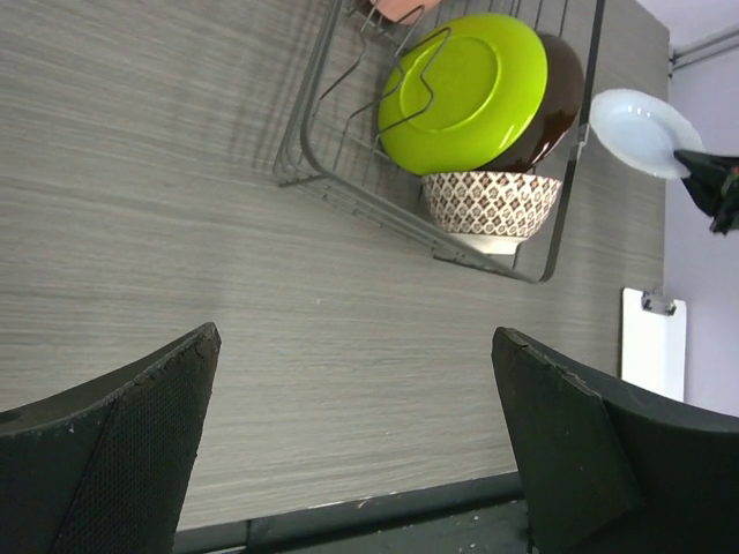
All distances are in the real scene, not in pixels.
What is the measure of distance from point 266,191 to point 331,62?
136mm

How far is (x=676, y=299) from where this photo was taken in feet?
2.491

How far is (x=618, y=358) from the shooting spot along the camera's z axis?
0.656 meters

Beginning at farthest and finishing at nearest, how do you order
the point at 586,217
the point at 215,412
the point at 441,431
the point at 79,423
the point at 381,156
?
the point at 586,217 → the point at 441,431 → the point at 381,156 → the point at 215,412 → the point at 79,423

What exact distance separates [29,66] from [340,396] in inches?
12.72

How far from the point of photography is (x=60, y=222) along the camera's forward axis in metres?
0.288

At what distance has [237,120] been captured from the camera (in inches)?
13.91

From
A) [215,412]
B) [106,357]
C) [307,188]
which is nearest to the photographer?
[106,357]

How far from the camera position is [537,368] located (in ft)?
0.366

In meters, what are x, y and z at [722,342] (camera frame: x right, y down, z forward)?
(0.583, 0.104, 0.743)

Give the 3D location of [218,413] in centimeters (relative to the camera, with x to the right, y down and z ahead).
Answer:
(-11.4, 10.1, 33.9)

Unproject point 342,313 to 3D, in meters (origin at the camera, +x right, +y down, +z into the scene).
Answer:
(-0.025, 0.030, 0.401)

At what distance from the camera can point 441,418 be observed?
18.24 inches

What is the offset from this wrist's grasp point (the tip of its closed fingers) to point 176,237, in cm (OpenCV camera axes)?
(-13.7, -4.9, 17.7)

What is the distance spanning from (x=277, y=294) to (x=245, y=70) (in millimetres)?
180

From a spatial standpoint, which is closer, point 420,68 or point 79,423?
point 79,423

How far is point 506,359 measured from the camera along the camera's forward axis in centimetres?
13.5

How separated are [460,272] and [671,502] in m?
0.421

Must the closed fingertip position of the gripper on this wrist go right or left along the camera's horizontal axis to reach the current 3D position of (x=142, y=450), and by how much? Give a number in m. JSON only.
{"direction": "left", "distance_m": 0.045}

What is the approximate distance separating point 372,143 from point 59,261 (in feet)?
0.883

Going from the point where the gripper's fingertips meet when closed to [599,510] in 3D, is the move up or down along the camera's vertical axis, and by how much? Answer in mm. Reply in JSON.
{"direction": "down", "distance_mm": 25}

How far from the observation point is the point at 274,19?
37.3 cm

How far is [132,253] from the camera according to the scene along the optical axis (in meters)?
0.310

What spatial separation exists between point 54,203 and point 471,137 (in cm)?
29.5

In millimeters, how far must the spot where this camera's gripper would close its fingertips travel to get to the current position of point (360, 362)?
267

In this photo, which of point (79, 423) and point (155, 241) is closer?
point (79, 423)

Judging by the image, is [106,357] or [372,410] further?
[372,410]
